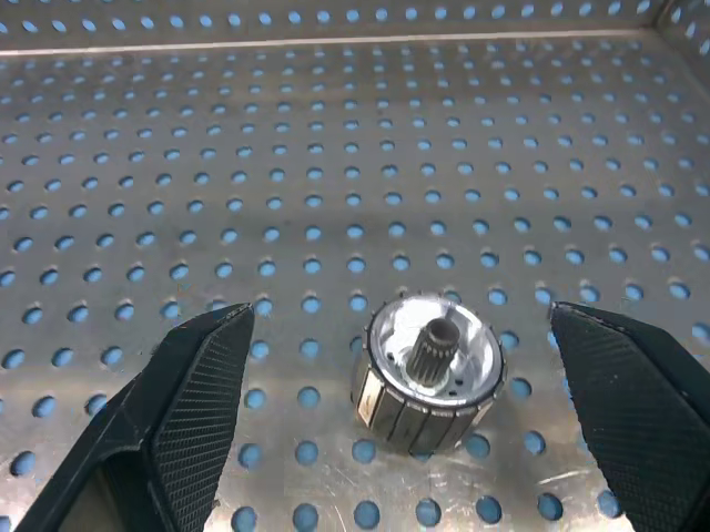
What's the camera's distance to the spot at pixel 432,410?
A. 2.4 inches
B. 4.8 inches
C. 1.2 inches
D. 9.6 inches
B
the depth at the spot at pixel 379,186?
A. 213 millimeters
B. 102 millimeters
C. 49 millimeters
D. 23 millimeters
A
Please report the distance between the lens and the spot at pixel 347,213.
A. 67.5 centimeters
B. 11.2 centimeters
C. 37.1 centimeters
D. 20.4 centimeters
D
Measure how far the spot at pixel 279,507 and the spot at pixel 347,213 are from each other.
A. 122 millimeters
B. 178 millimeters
A
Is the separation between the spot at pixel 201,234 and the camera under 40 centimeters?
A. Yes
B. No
A
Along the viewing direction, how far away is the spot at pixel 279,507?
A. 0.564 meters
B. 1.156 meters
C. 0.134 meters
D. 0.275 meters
C
